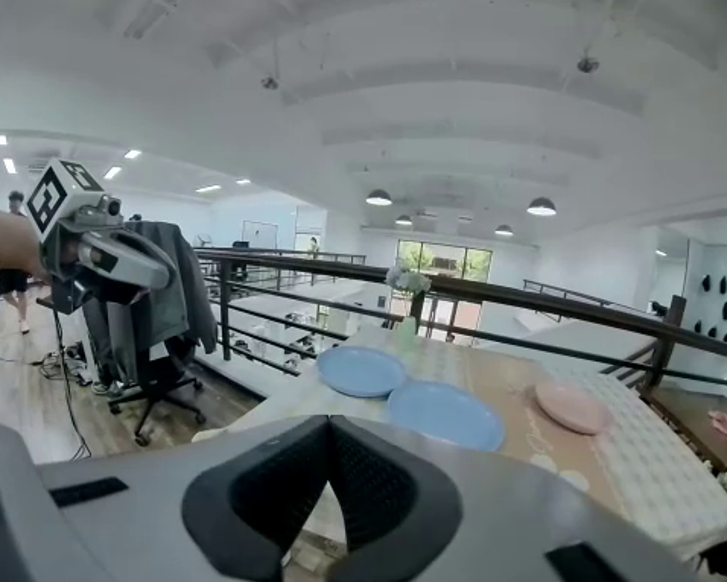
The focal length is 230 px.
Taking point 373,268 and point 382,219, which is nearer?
point 373,268

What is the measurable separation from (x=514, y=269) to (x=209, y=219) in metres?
8.323

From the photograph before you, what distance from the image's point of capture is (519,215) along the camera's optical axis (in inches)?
212.11

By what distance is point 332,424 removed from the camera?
9.5 centimetres

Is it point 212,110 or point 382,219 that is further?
point 382,219

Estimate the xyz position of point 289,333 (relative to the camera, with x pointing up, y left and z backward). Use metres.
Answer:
(-0.714, 1.230, -3.670)

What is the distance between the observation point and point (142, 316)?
2.347 feet

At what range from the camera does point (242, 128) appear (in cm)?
291.1

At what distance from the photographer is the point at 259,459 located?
59 mm

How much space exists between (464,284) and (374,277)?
42.2 cm

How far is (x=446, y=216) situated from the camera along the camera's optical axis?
6139 mm

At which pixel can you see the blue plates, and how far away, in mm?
[364, 371], 629 mm

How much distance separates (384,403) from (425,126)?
176.56 inches

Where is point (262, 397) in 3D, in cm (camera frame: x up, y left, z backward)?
(-73.2, 68.1, -138.1)

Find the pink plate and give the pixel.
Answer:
(575, 406)

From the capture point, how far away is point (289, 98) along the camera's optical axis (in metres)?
2.932

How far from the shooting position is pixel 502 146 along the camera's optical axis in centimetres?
352.4

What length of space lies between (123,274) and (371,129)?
4.724 metres

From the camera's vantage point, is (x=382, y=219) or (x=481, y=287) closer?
(x=481, y=287)
